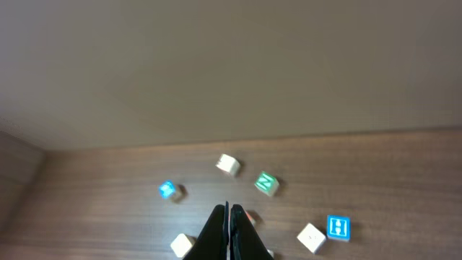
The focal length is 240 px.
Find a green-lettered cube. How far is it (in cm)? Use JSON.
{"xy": [267, 183], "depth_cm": 41.9}
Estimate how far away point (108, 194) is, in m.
0.58
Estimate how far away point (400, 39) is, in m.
0.27
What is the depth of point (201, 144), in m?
0.56
